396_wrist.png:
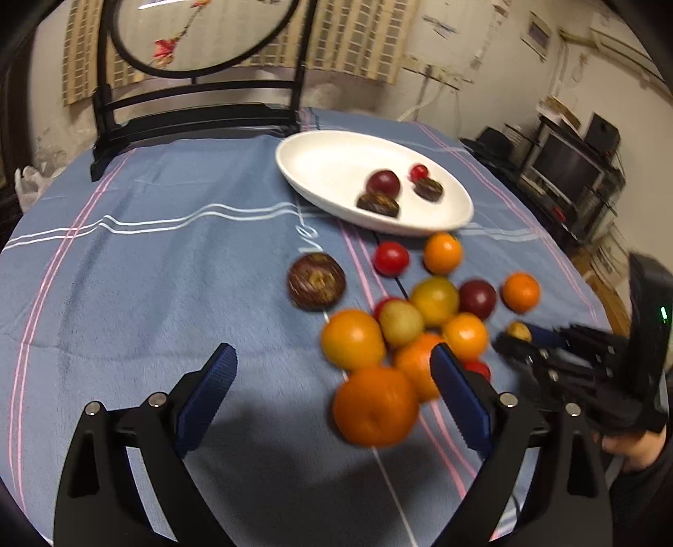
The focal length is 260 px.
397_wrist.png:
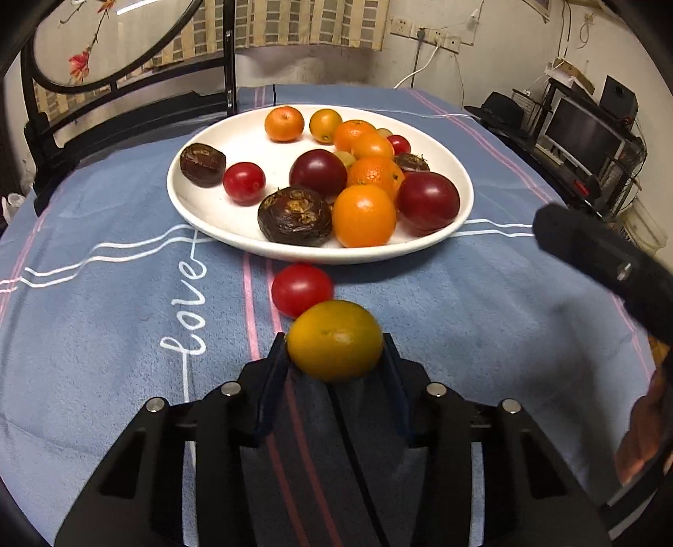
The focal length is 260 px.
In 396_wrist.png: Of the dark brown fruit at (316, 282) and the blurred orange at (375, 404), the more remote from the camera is the dark brown fruit.
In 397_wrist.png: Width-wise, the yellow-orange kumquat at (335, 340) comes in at 38 mm.
